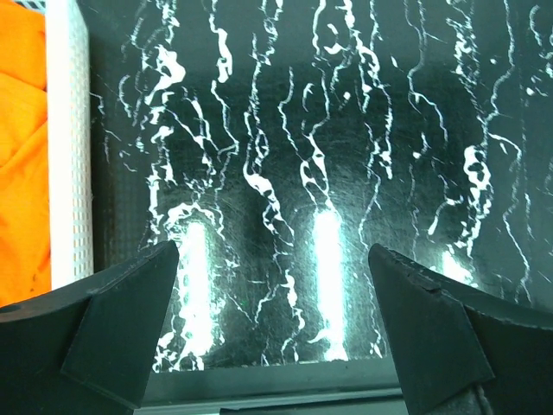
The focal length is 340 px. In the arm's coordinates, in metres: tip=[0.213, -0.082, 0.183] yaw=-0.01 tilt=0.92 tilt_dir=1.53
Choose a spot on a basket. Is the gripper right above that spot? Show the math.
Basket: at (72, 257)
Where the gripper would land: (265, 240)
Offset right in the picture ~ -0.127 m
Offset up in the picture ~ -0.009 m
Picture right, in the arm's axes = (cos(yaw), sin(yaw)) = (cos(-0.01), sin(-0.01)) = (1.000, -0.010)
Picture up, in the arm's axes = (-sin(yaw), cos(yaw)) = (0.010, 1.000)
Move = offset right * picture right + offset up * picture up = -0.127 * (1.000, -0.010) + (-0.009) * (0.010, 1.000) = (-0.127, -0.008) m
Goal = tip + move = (0.213, -0.082) + (-0.127, -0.008) = (0.086, -0.090) m
Length of the move = sqrt((-0.127)**2 + (-0.008)**2) = 0.127 m
Lined up (within 0.02 m)? 0.127 >= 0.02, so no
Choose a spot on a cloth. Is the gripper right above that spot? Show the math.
Cloth: at (26, 280)
Where the gripper would land: (265, 240)
Offset right in the picture ~ -0.204 m
Offset up in the picture ~ -0.036 m
Picture right, in the arm's axes = (cos(yaw), sin(yaw)) = (cos(-0.01), sin(-0.01)) = (1.000, -0.010)
Picture up, in the arm's axes = (-sin(yaw), cos(yaw)) = (0.010, 1.000)
Move = offset right * picture right + offset up * picture up = -0.204 * (1.000, -0.010) + (-0.036) * (0.010, 1.000) = (-0.204, -0.034) m
Goal = tip + move = (0.213, -0.082) + (-0.204, -0.034) = (0.009, -0.116) m
Length of the move = sqrt((-0.204)**2 + (-0.034)**2) = 0.207 m
Lined up (within 0.02 m)? 0.207 >= 0.02, so no
